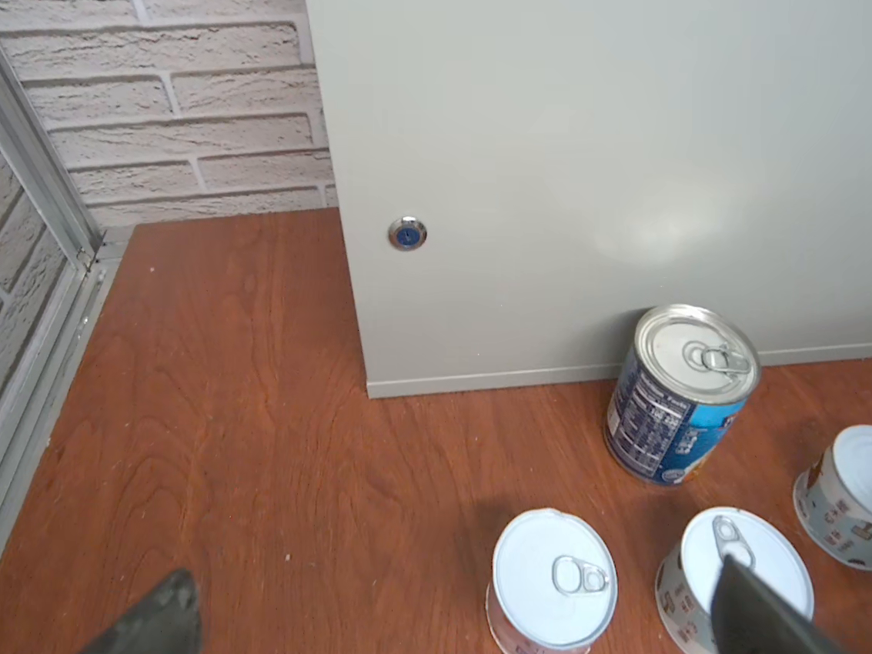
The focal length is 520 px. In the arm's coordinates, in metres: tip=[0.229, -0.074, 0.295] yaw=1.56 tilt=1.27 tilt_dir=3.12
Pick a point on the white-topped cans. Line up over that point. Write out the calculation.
White-topped cans: pixel (552, 585)
Going straight down, the gripper lands: below the picture
Gap right in the picture ≈ 0.065 m
Gap up in the picture ≈ 0.080 m
Picture right, in the arm's axes = (cos(yaw), sin(yaw)) = (cos(1.56), sin(1.56)) = (0.011, 1.000)
Picture up, in the arm's axes = (-sin(yaw), cos(yaw)) = (-1.000, 0.011)
Move = gap right × picture right + gap up × picture up = 0.065 × (0.011, 1.000) + 0.080 × (-1.000, 0.011) = (-0.079, 0.066) m
Goal = tip + move = (0.229, -0.074) + (-0.079, 0.066) = (0.150, -0.008) m
Distance to move = √((-0.079)² + 0.066²) = 0.103 m
Lined up to begin with (within 0.02 m)? 0.103 ≥ 0.02, so no
